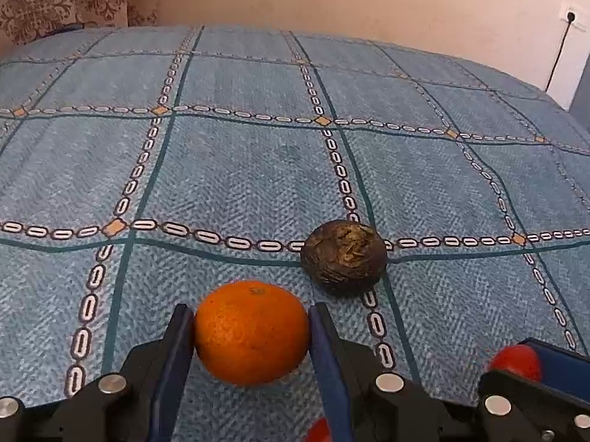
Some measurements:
- Can the hand, opened 0.084 metres, get around the dark wrinkled fruit? (yes/no)
- yes
